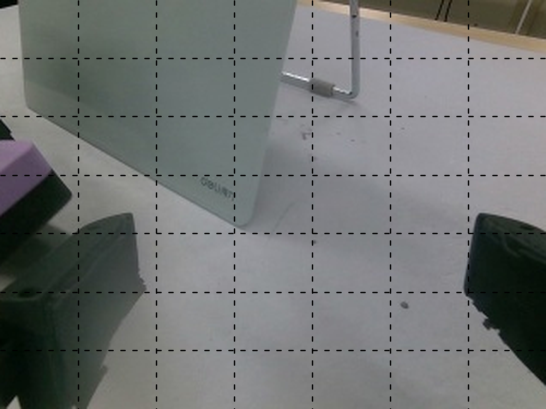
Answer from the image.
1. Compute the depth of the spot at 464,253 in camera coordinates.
roughly 16.6 centimetres
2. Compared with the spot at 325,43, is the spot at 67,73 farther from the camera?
no
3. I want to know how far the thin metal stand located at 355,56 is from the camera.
roughly 23.5 centimetres
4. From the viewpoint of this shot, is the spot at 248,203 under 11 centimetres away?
no
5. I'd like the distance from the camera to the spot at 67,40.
roughly 21.9 centimetres
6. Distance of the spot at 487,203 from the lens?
roughly 19.0 centimetres
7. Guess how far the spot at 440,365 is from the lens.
roughly 12.8 centimetres
